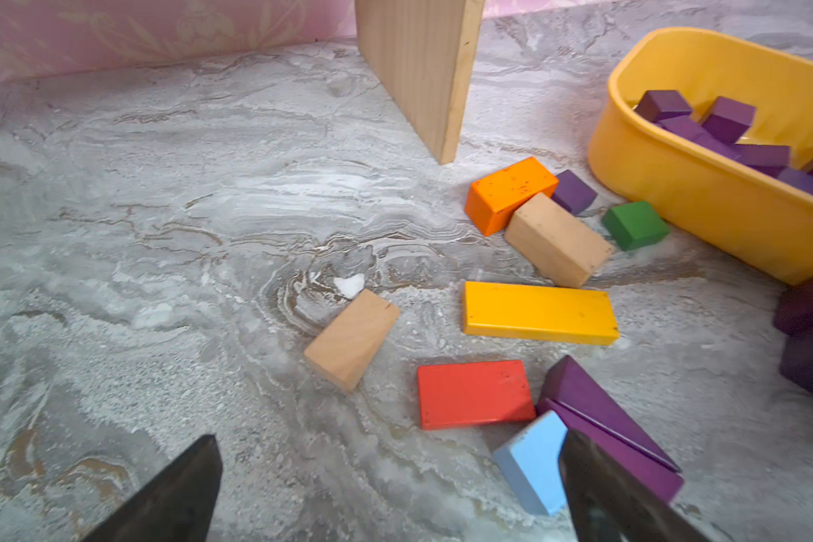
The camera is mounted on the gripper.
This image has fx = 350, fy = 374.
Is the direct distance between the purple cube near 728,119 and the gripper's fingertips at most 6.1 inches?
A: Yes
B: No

B

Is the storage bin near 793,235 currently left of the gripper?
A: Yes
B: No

B

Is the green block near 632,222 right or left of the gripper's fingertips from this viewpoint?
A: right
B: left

A

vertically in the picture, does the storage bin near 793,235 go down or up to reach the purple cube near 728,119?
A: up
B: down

A

